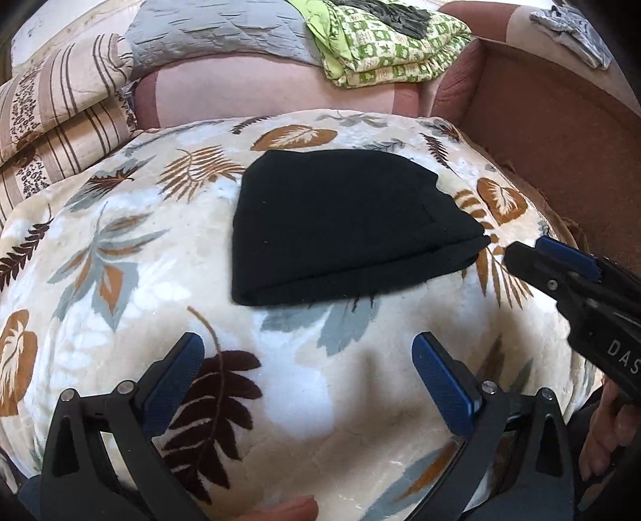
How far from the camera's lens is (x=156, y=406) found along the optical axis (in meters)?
0.061

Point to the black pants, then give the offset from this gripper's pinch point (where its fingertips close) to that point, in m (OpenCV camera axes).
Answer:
[340, 224], offset (0.022, -0.060, 0.033)

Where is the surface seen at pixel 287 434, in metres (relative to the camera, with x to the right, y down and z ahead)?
(-0.011, 0.095, 0.112)

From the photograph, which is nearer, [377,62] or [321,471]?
[321,471]

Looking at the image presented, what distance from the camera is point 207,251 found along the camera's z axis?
0.620 ft

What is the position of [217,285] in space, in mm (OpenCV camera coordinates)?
(-65, 17, 170)

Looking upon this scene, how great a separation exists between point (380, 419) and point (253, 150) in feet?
1.162

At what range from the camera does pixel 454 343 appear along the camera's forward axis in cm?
14.9

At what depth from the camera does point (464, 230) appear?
16.5 cm

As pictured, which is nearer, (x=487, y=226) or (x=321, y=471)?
(x=321, y=471)

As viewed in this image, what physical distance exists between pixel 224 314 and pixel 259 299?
0.092 feet

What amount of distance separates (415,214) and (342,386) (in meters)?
0.132

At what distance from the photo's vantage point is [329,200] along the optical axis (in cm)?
17.7

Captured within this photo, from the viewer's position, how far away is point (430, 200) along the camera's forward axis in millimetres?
189

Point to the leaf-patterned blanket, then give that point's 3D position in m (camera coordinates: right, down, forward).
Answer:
(120, 248), at (-0.180, -0.013, 0.188)

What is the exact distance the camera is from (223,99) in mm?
484

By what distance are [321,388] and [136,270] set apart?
0.566 feet

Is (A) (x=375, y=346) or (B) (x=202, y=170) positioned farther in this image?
(B) (x=202, y=170)

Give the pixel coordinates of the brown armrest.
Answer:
[553,120]

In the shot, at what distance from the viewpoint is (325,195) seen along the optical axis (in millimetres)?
180
